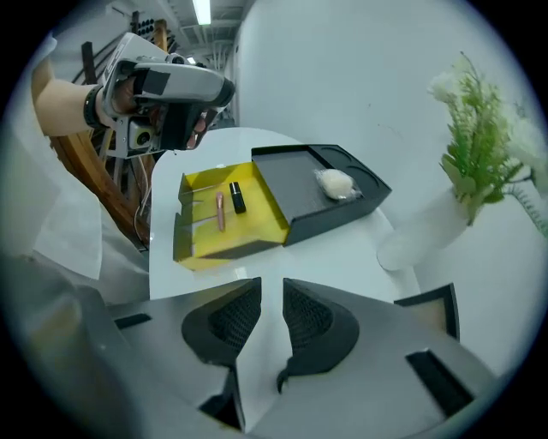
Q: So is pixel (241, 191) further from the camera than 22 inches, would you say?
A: No
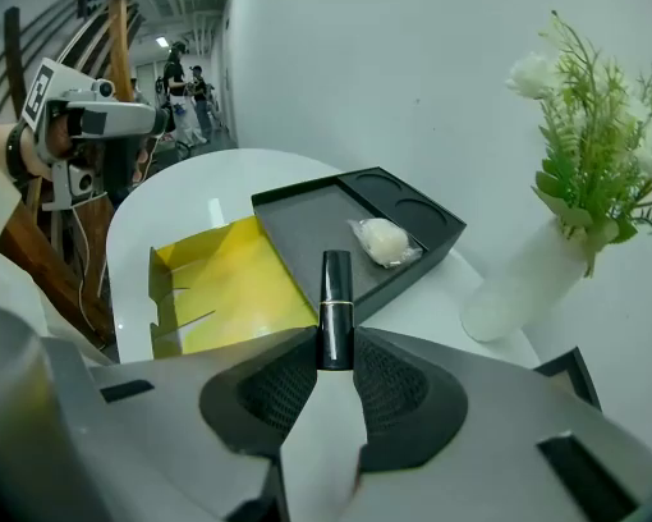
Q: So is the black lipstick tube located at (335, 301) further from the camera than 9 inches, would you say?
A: No
